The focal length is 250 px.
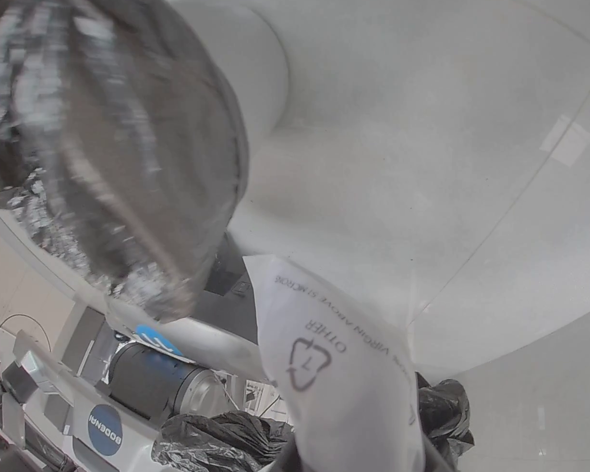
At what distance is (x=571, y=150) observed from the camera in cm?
18.0

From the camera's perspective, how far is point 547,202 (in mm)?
243

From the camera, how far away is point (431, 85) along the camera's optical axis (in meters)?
0.214

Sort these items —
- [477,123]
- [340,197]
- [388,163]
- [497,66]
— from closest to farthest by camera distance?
[497,66] → [477,123] → [388,163] → [340,197]

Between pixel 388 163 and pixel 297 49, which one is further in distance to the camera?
pixel 388 163

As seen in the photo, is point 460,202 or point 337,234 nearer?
point 460,202

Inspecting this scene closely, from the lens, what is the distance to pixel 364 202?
369 millimetres

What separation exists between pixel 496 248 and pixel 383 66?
0.350 m

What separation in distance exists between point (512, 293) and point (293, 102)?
57.8 centimetres

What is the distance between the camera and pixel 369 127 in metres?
0.278

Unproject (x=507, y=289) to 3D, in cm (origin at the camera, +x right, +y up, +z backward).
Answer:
(45.5, -11.3, -40.7)

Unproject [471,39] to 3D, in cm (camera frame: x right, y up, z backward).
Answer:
(15.4, 19.5, -16.3)

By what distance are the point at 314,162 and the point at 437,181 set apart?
0.171 metres

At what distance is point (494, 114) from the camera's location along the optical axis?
20.5cm

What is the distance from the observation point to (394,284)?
515mm

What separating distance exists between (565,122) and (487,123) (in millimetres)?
101

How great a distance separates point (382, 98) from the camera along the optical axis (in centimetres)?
24.6

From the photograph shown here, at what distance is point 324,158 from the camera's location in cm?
33.3

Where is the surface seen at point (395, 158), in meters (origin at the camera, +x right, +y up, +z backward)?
(0.125, 0.102, -0.295)

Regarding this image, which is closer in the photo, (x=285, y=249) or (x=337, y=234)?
(x=337, y=234)

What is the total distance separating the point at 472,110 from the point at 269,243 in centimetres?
42.3

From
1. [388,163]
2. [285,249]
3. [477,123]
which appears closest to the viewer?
[477,123]

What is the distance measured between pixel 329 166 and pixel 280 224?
0.163 m
